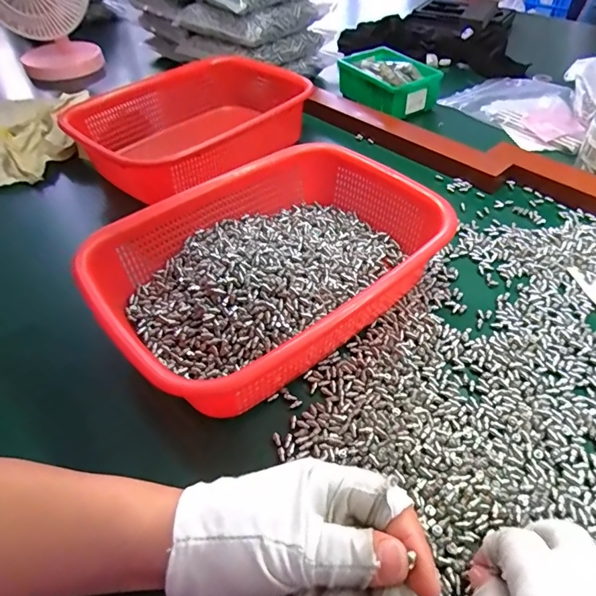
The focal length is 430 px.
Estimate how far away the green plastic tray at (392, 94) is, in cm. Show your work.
Edges: (337, 61), (436, 100)
Physical size ≈ 16.9 cm
Size in the image = √((436 − 337)² + (100 − 61)²) = 106 px
Depth = focal length × physical size ÷ size in the image = 430 × 16.9 ÷ 106 = 68.6 cm
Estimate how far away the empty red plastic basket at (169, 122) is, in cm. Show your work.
Edges: (94, 168), (307, 78)
Physical size ≈ 30.8 cm
Size in the image = √((307 − 94)² + (168 − 78)²) = 231 px
Depth = focal length × physical size ÷ size in the image = 430 × 30.8 ÷ 231 = 57.3 cm
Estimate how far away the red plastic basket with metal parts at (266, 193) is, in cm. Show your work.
Edges: (124, 357), (394, 170)
Physical size ≈ 29.0 cm
Size in the image = √((394 − 124)² + (357 − 170)²) = 328 px
Depth = focal length × physical size ÷ size in the image = 430 × 29.0 ÷ 328 = 38.0 cm
